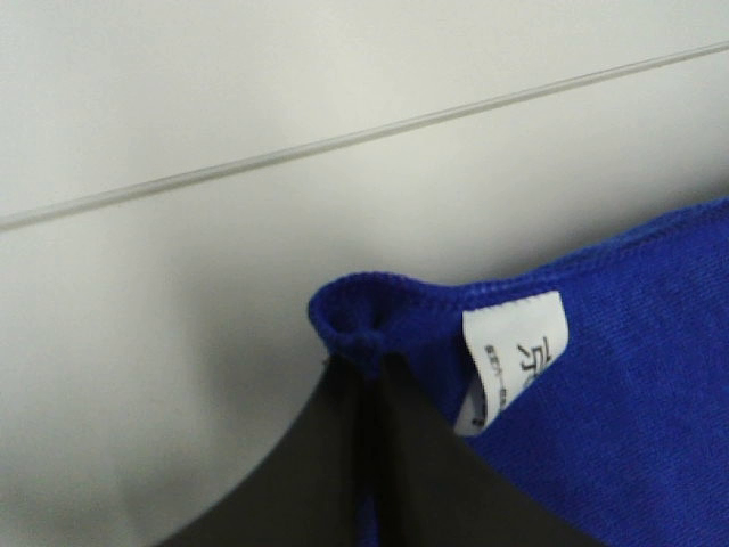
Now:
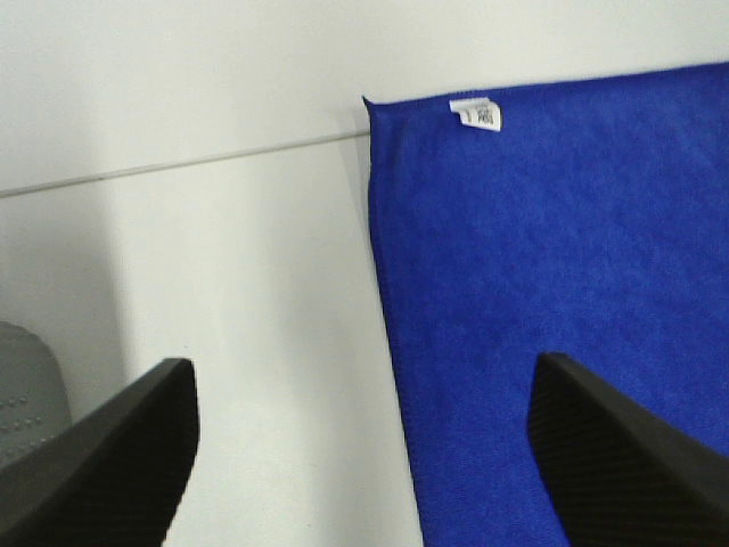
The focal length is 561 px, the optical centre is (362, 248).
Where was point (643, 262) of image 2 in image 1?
out of view
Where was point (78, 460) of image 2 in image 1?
on the gripper
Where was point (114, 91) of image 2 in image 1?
out of view
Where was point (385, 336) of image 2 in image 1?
out of view
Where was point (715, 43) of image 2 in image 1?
out of view
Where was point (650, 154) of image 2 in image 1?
out of view
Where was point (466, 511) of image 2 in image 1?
out of view
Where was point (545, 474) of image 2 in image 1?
on the gripper
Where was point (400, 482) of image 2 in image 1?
out of view
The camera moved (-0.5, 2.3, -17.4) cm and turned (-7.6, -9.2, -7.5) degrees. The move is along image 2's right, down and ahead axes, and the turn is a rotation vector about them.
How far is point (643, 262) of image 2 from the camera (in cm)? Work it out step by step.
Same point in image 1: out of view, so can't triangulate
Estimated depth ≈ 35.0 cm
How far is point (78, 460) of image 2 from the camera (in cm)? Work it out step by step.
Same point in image 1: it moves with the camera, so can't triangulate
Estimated depth ≈ 7.8 cm
